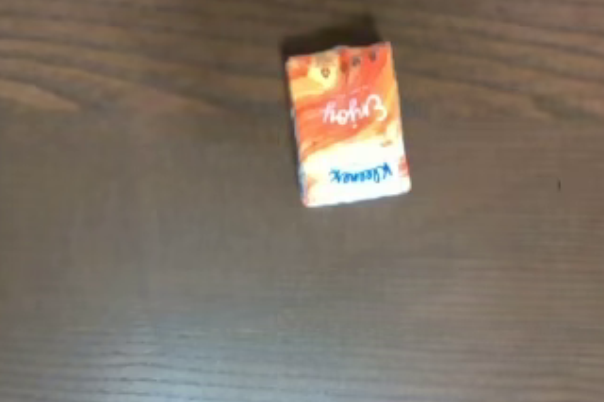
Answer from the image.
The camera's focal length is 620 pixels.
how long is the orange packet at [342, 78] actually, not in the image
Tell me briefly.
About 3.0 inches.

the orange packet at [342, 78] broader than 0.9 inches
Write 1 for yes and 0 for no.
1

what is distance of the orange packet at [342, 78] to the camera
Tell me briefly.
Somewhere near 11.6 inches.

